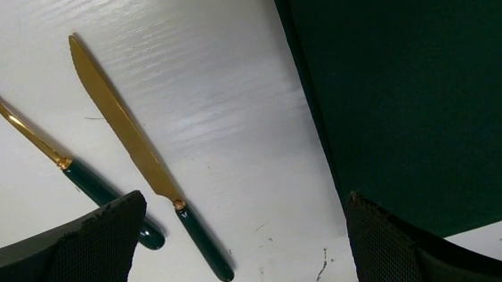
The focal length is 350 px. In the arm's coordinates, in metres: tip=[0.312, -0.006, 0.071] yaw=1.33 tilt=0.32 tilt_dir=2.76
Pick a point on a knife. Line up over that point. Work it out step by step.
Knife: pixel (95, 83)
Where the gripper would land: (242, 130)
Error right in the picture ≈ -0.075 m
Error up in the picture ≈ 0.031 m
Picture right, in the arm's axes = (cos(yaw), sin(yaw)) = (cos(1.33), sin(1.33)) = (0.238, 0.971)
Picture up, in the arm's axes = (-sin(yaw), cos(yaw)) = (-0.971, 0.238)
Move = error right × picture right + error up × picture up = -0.075 × (0.238, 0.971) + 0.031 × (-0.971, 0.238) = (-0.048, -0.065) m
Target = tip + move = (0.312, -0.006) + (-0.048, -0.065) = (0.264, -0.071) m
Length of the move = √((-0.048)² + (-0.065)²) = 0.081 m
Lined up before the move (within 0.02 m)? 0.081 ≥ 0.02, so no
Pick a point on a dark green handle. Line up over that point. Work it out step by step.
Dark green handle: pixel (218, 263)
Where the gripper would land: (242, 130)
Error right in the picture ≈ -0.019 m
Error up in the picture ≈ -0.107 m
Picture right, in the arm's axes = (cos(yaw), sin(yaw)) = (cos(1.33), sin(1.33)) = (0.238, 0.971)
Picture up, in the arm's axes = (-sin(yaw), cos(yaw)) = (-0.971, 0.238)
Move = error right × picture right + error up × picture up = -0.019 × (0.238, 0.971) + (-0.107) × (-0.971, 0.238) = (0.099, -0.044) m
Target = tip + move = (0.312, -0.006) + (0.099, -0.044) = (0.411, -0.050) m
Length of the move = √(0.099² + (-0.044)²) = 0.108 m
Lined up before the move (within 0.02 m)? 0.108 ≥ 0.02, so no
